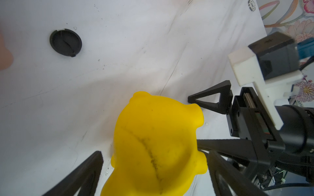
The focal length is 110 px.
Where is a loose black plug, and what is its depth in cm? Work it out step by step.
Position in the image: (66, 42)
Edge pixels: (60, 53), (71, 30)
Apparent size = sqrt((71 - 60)**2 + (53 - 30)**2) = 25 px
Actual size ~ 3.5 cm
Distance = focal length * actual size / apparent size = 110 * 3.5 / 25 = 15.4 cm
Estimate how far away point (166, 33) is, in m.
0.23
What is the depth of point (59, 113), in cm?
14.6
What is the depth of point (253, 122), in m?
0.13
